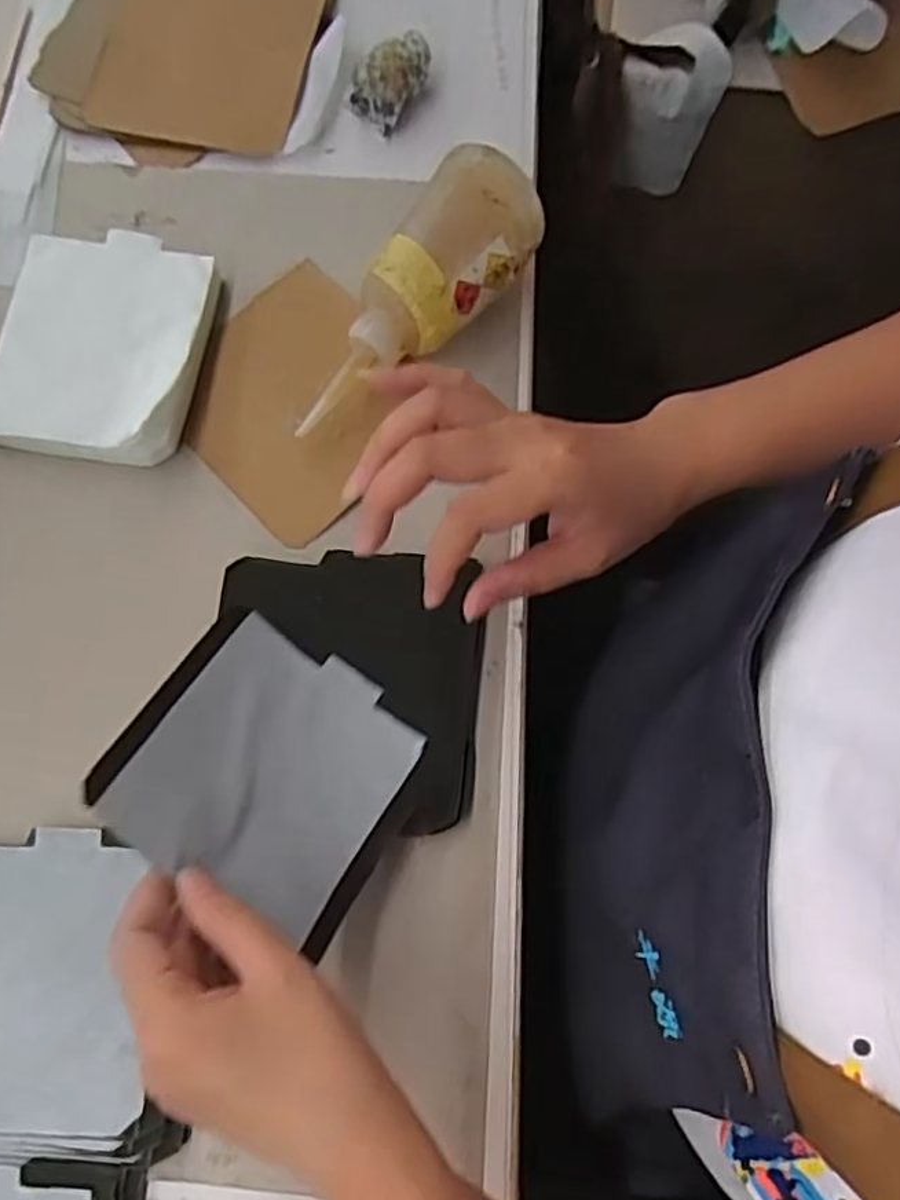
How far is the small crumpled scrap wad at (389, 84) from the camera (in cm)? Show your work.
Opposite edges: (424, 37), (359, 118)
True size: about 6.2 cm
Apparent size = sqrt((424 - 359)^2 + (118 - 37)^2) = 104 px
Focal length: about 830 px
Depth = focal length * true size / apparent size = 830 * 6.2 / 104 = 49.5 cm
